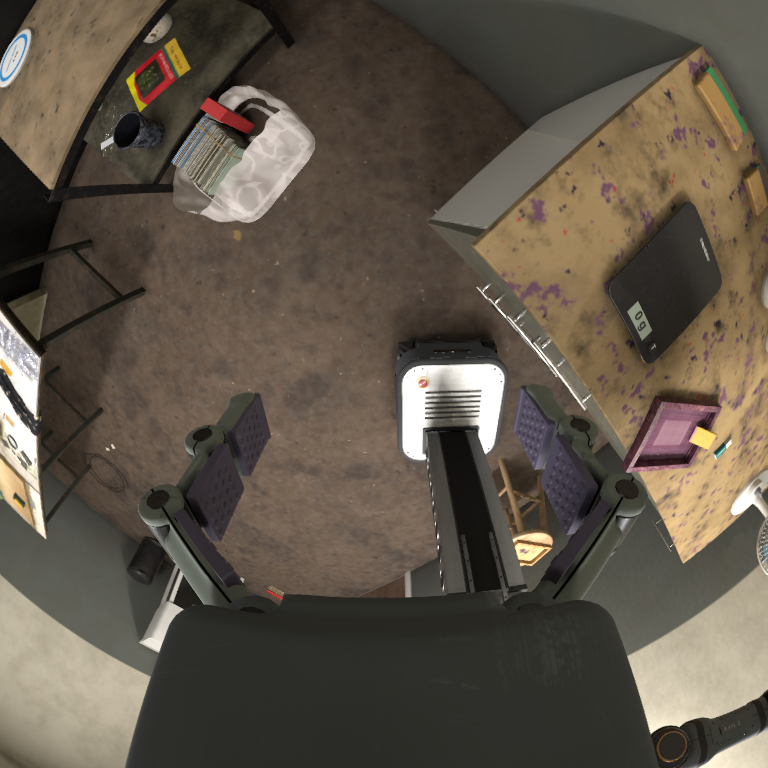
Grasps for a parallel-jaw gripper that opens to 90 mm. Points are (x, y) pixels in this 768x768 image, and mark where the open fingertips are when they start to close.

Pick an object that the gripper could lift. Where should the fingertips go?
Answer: [[683, 413], [698, 390]]

